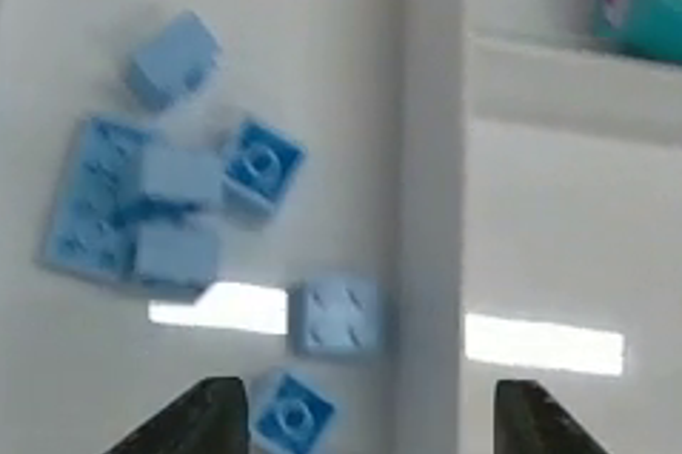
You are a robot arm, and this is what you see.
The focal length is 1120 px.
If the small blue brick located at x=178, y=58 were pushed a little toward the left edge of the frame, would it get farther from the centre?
yes
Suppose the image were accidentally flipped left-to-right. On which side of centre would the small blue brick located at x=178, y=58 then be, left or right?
right
